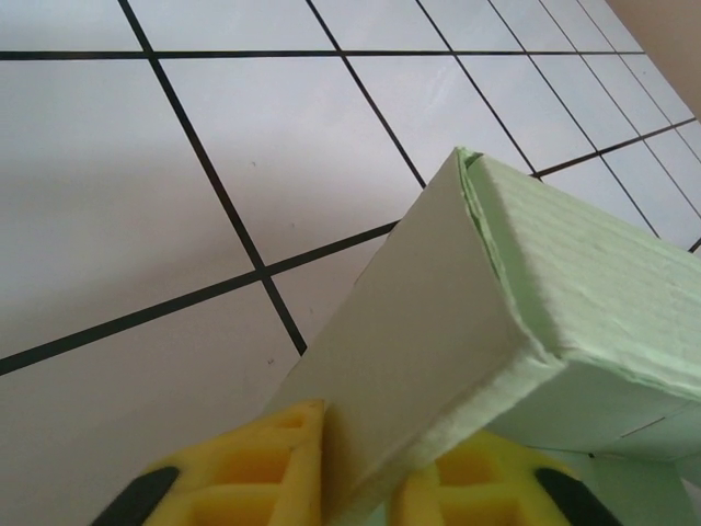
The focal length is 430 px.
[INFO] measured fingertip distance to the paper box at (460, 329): 4 centimeters
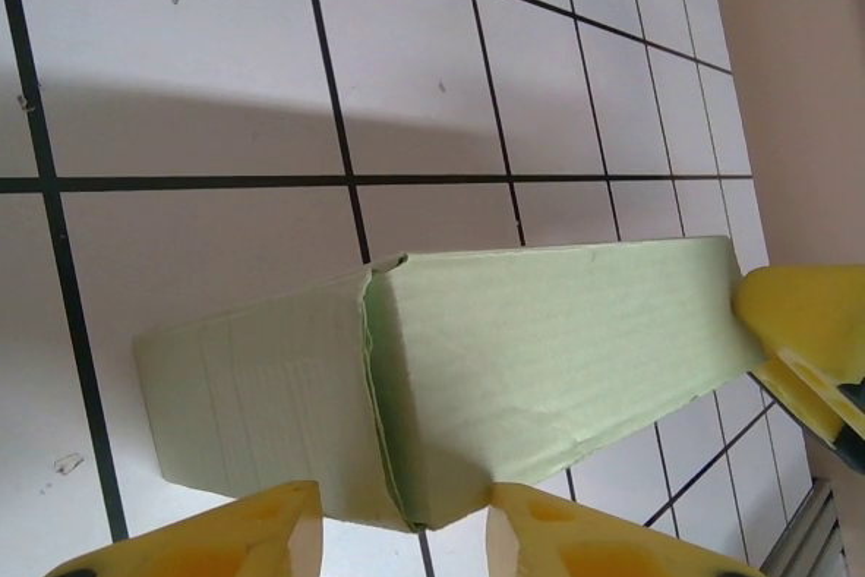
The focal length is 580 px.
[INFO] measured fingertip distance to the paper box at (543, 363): 4 centimeters
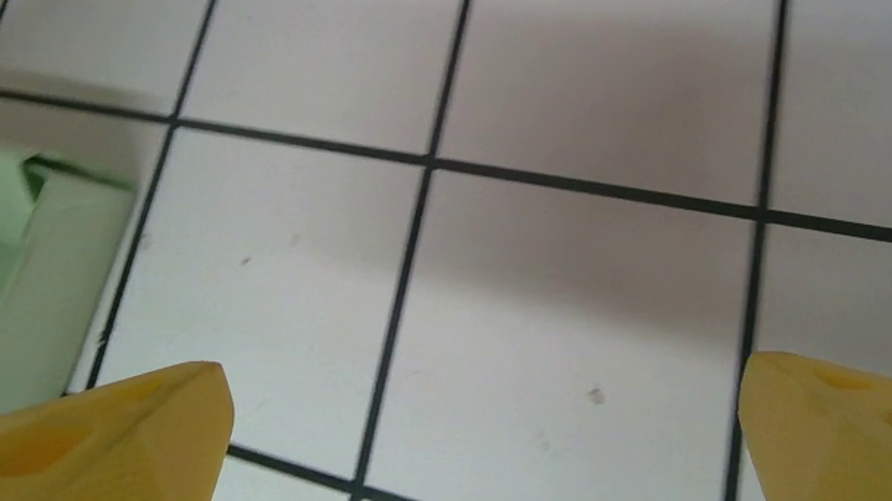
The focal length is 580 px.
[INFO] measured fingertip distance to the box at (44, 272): 17 centimeters
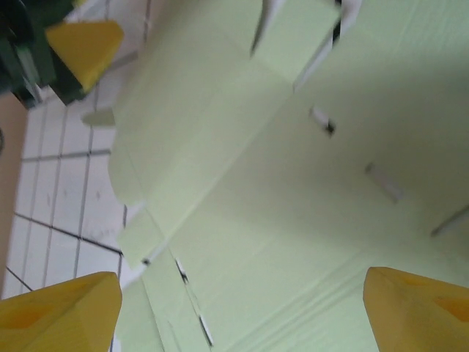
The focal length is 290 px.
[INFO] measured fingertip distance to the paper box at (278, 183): 9 centimeters
